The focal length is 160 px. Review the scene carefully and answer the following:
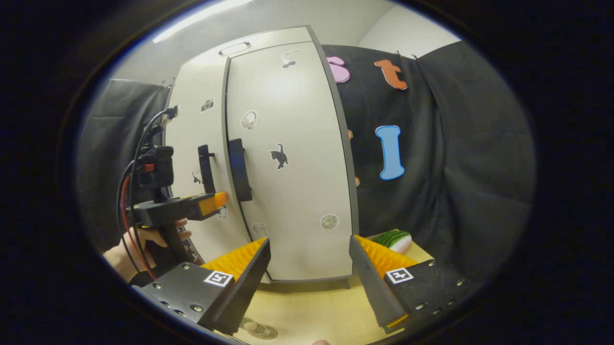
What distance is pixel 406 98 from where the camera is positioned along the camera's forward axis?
62.5 centimetres

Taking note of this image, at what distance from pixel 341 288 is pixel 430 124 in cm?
106.5

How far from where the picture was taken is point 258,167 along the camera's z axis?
0.313 metres

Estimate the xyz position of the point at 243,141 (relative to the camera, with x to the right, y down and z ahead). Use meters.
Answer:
(-0.141, -0.087, 0.307)

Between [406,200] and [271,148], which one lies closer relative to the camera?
[271,148]

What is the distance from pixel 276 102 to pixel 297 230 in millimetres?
331

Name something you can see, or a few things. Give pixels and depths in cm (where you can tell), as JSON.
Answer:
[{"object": "light wooden tabletop", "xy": [312, 306]}, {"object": "tall pale-grey two-door cabinet", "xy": [268, 158], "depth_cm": 31.1}]

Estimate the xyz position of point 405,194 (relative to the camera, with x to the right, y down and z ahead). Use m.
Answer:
(0.551, 0.117, 0.728)

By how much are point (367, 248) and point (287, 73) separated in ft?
1.344

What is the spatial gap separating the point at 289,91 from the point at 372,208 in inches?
28.69

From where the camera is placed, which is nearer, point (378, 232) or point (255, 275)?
point (255, 275)

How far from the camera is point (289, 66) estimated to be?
285 millimetres

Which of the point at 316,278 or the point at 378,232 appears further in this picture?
the point at 378,232

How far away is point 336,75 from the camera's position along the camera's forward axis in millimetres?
613

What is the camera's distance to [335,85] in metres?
0.290

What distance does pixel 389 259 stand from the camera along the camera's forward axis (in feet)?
0.290

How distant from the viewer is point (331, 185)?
1.038 ft

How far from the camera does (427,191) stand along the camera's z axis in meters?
0.717
